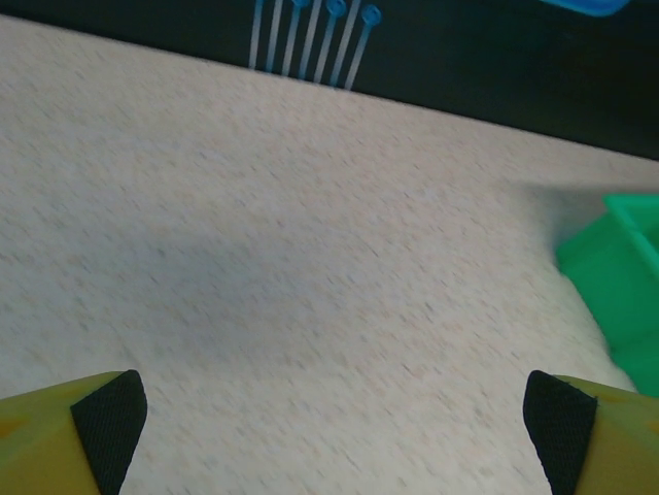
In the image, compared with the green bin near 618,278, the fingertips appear lower.
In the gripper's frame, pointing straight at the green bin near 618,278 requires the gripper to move down.
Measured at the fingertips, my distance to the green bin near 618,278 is 14 inches.
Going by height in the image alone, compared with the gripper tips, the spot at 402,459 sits lower.
